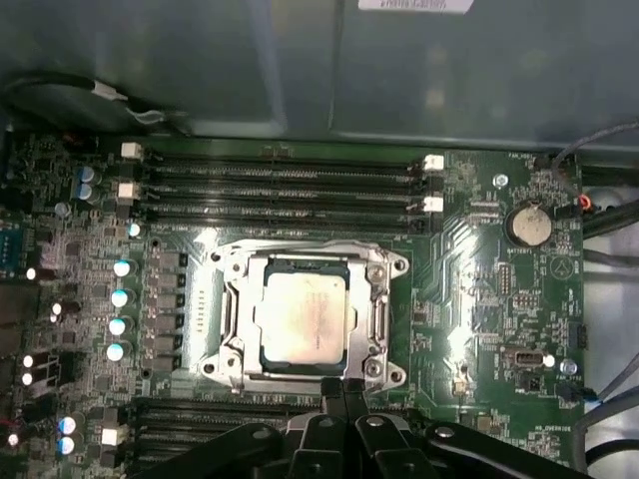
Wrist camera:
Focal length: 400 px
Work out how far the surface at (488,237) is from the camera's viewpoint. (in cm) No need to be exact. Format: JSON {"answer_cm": 20}
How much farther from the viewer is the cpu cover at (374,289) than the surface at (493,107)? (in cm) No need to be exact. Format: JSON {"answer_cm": 3}
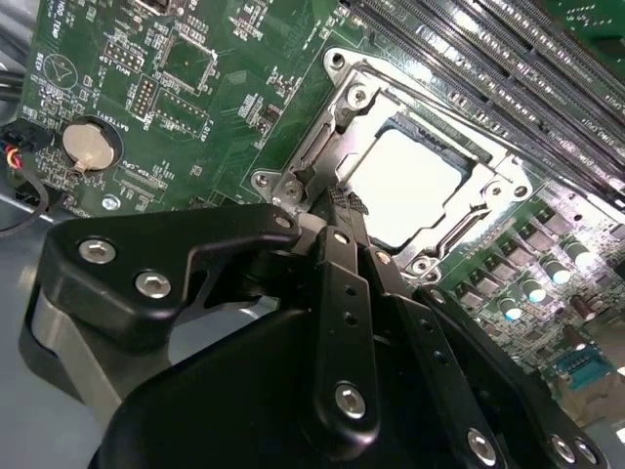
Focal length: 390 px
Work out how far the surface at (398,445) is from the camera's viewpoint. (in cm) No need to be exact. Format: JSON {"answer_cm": 7}
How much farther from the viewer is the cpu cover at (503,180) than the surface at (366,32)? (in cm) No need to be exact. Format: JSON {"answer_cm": 2}
